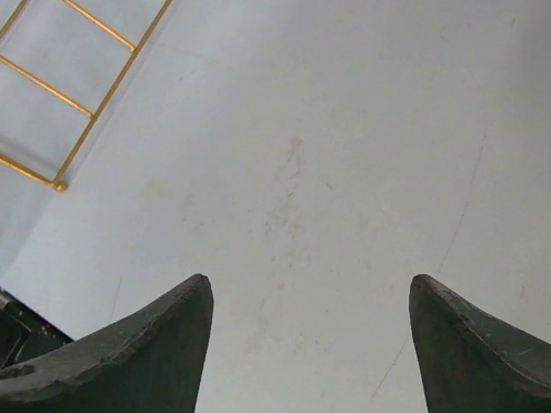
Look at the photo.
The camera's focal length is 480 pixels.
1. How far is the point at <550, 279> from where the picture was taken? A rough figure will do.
Approximately 37 cm
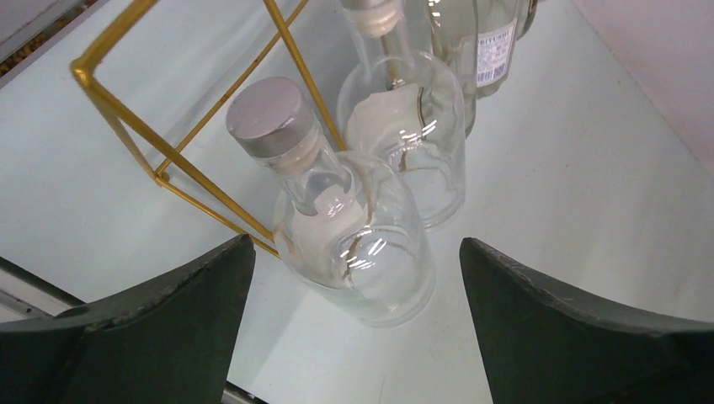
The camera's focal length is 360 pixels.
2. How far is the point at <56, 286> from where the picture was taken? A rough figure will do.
Approximately 27 cm
